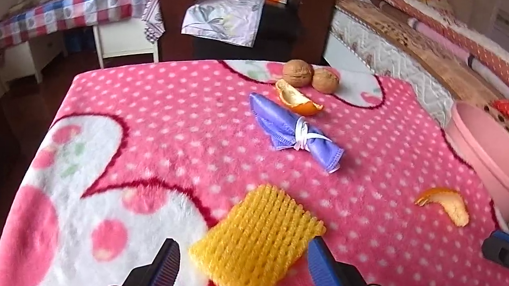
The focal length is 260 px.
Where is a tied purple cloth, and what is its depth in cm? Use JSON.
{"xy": [285, 128], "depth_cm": 21.9}
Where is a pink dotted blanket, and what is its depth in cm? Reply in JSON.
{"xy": [148, 152], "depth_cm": 21.5}
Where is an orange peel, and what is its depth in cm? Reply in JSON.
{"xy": [290, 96], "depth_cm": 28.4}
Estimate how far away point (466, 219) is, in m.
0.18
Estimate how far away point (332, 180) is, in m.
0.22
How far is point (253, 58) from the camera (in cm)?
130.9
